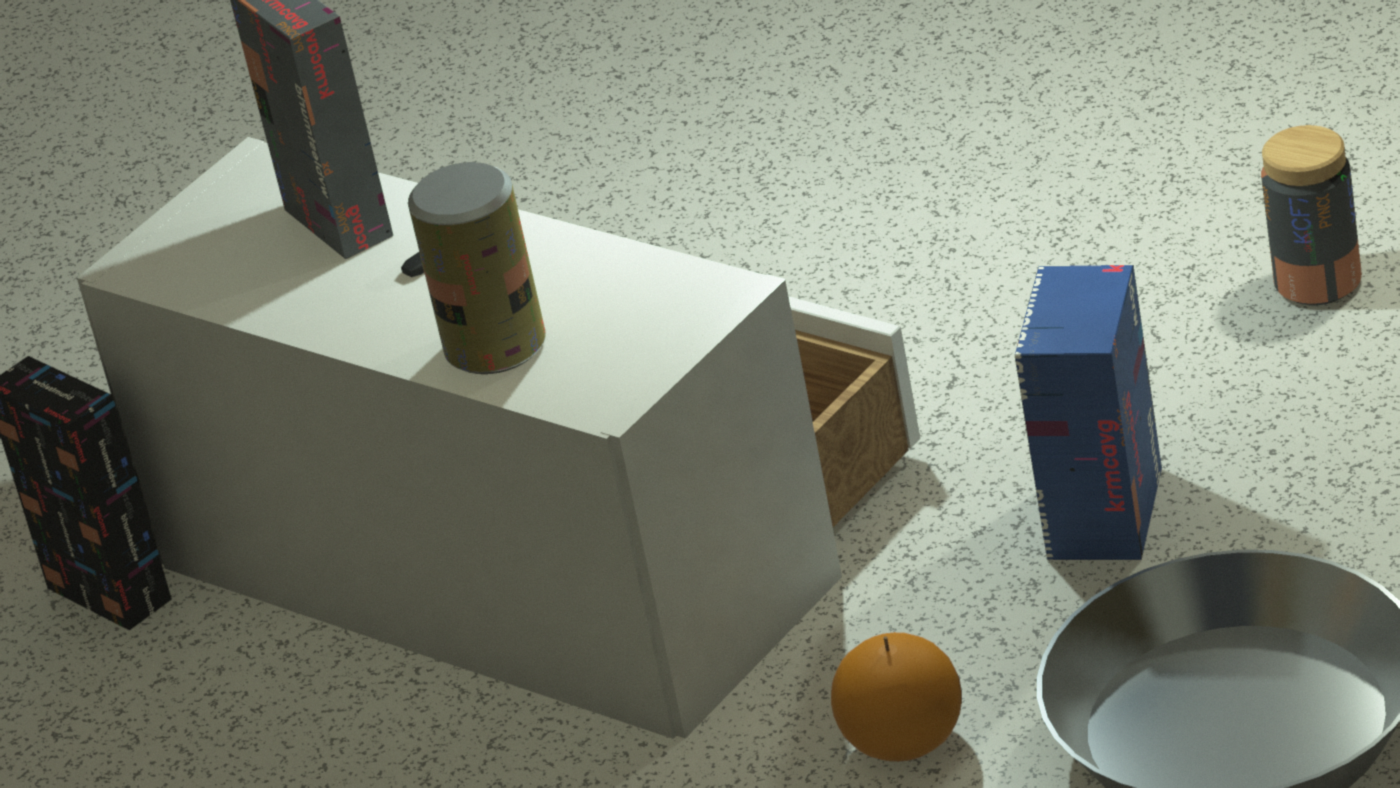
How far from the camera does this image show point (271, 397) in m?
3.155

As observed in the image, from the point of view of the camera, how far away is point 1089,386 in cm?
309.8

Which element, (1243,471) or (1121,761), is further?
(1243,471)

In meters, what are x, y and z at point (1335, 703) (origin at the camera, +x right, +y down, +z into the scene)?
(0.396, 0.193, 3.019)

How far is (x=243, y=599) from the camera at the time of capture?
10.843 ft

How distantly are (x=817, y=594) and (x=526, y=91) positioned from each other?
0.726m

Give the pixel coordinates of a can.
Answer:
[477,267]

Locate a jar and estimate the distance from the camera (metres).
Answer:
[1310,215], 3.323 metres

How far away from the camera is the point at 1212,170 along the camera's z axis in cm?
353.2

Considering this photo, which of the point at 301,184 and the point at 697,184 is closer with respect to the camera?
the point at 301,184

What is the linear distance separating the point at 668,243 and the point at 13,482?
0.512 m

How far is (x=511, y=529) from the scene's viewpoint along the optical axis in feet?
10.107

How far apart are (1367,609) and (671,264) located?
49.4 cm

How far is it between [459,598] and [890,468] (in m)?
0.321

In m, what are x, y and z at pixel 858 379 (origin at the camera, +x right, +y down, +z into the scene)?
(0.106, -0.010, 3.231)

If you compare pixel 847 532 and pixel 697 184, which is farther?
pixel 697 184

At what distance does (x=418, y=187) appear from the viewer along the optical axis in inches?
118.38

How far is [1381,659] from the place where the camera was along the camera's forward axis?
9.939ft

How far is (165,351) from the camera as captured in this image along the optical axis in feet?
10.490
